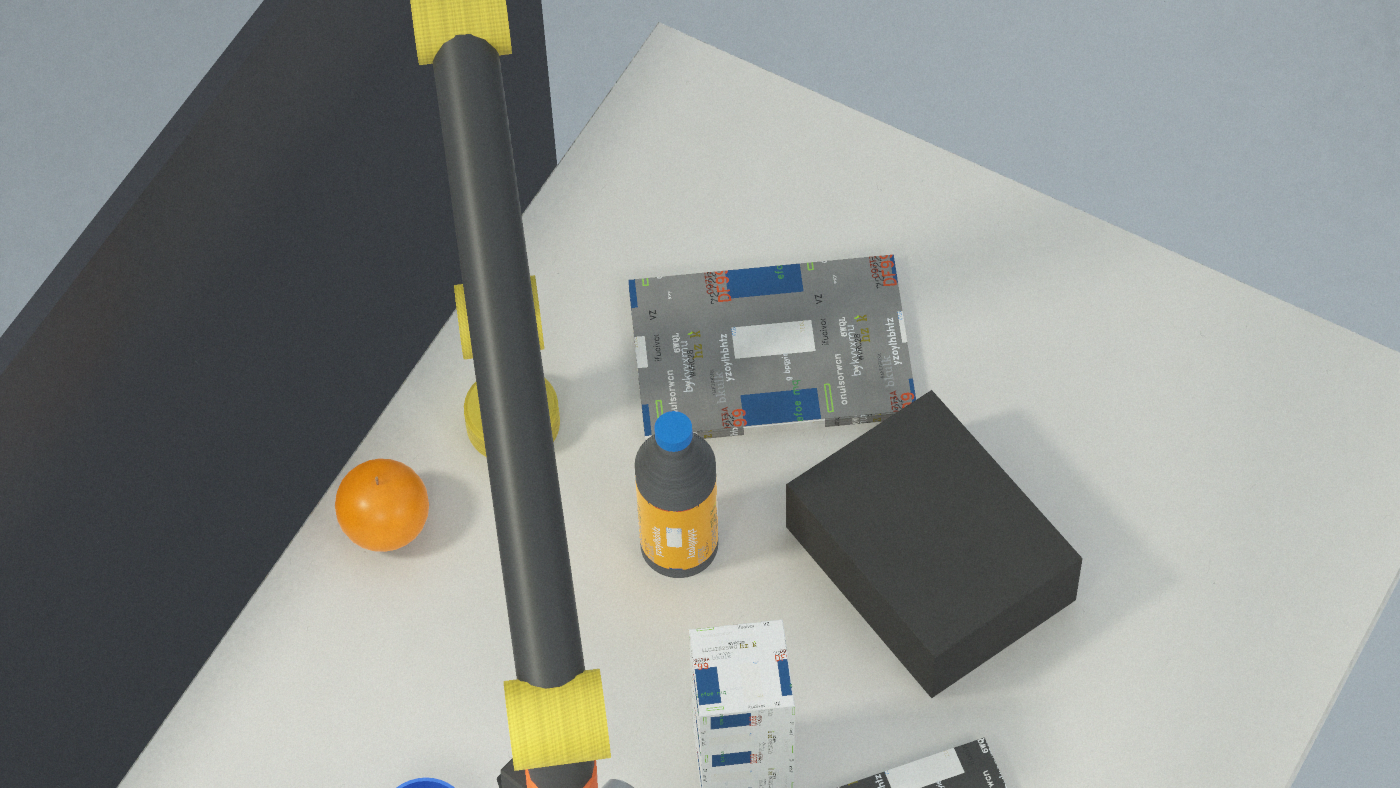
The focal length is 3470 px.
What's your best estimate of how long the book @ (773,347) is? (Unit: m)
0.23

